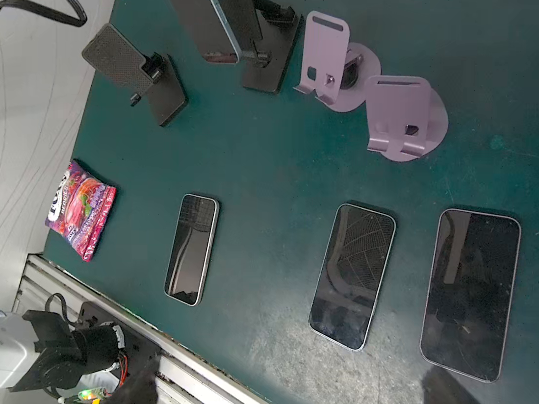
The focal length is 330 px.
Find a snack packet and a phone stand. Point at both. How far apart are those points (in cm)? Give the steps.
Snack packet: pixel (81, 205), depth ≈ 59.5 cm
Phone stand: pixel (339, 64), depth ≈ 36.0 cm
Offset in the image plane ≈ 45.4 cm
Depth offset = 59.5 - 36.0 = 23.5 cm
Total distance = √(offset in the image plane² + depth offset²) = √(45.4² + 23.5²) = 51.1 cm
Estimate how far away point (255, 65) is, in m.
0.449
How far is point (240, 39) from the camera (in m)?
0.424
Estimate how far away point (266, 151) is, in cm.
46.6
